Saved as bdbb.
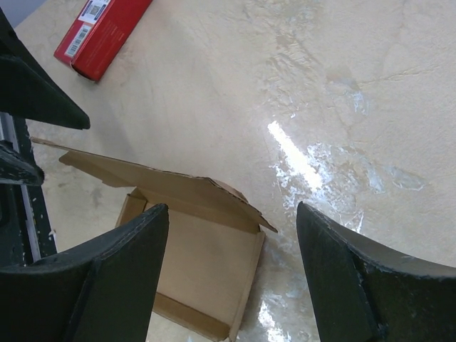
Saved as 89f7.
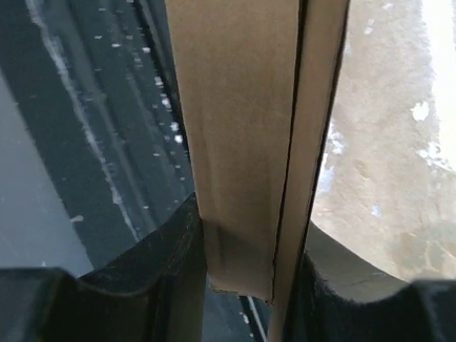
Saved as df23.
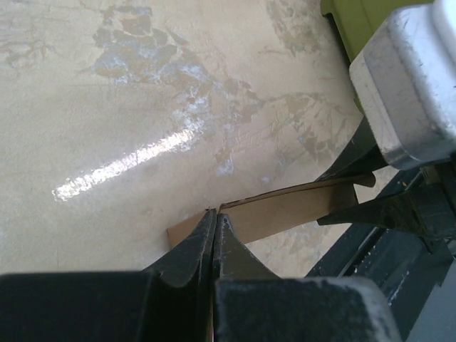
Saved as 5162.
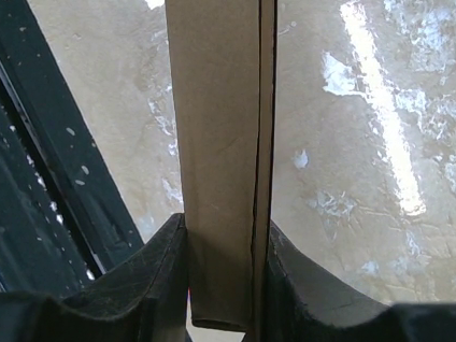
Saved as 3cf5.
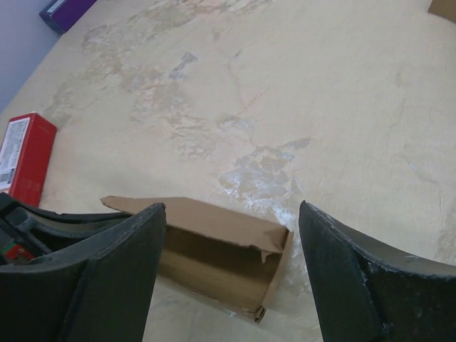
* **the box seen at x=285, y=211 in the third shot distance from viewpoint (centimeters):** 18.6
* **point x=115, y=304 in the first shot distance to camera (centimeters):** 8.3
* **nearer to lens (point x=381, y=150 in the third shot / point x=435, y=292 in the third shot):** point x=381, y=150 in the third shot
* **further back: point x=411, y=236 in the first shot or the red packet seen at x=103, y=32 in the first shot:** red packet seen at x=103, y=32 in the first shot
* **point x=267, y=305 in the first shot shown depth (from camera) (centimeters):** 22.1
